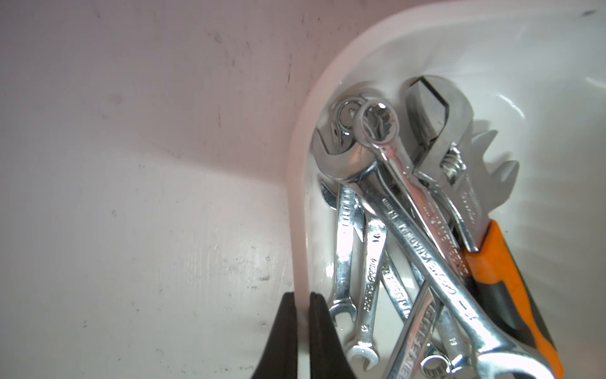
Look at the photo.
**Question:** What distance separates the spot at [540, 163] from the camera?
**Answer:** about 12.8 centimetres

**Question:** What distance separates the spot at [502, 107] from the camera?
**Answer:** about 12.6 centimetres

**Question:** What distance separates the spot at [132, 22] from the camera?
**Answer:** about 12.4 centimetres

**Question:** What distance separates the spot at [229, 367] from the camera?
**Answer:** about 17.8 centimetres

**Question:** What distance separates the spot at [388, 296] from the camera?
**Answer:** about 15.8 centimetres

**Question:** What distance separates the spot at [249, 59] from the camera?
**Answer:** about 12.8 centimetres

